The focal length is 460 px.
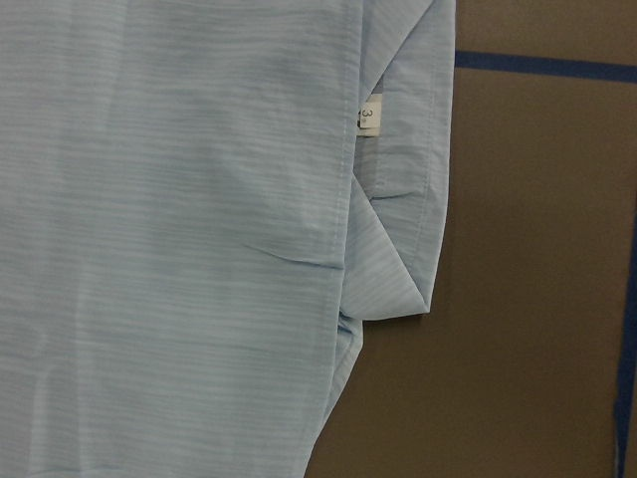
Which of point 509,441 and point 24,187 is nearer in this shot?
point 509,441

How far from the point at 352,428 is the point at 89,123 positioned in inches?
9.49

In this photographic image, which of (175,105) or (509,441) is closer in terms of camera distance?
(509,441)

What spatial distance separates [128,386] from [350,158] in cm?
18.9

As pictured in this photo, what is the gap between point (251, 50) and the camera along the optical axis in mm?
277

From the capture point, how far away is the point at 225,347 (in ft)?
0.887

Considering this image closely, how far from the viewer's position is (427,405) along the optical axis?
0.858 feet

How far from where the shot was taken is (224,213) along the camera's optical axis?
0.901ft

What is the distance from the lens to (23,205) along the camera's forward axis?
0.926 ft

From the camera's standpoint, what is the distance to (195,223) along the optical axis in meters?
0.276

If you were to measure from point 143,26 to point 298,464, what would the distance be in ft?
0.914

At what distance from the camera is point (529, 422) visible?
0.257 meters

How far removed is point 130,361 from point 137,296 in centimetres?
3.9

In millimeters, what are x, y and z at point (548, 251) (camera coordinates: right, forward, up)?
(129, 260, -8)

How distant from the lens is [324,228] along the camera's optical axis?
0.269 metres

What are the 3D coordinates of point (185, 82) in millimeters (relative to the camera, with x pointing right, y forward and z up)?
(-81, 280, 94)

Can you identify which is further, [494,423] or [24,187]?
[24,187]

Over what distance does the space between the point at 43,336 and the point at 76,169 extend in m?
0.103

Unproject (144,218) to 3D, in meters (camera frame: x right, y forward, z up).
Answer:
(-0.105, 0.277, 0.011)

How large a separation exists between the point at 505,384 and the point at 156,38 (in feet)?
0.953

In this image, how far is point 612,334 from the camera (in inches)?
10.06
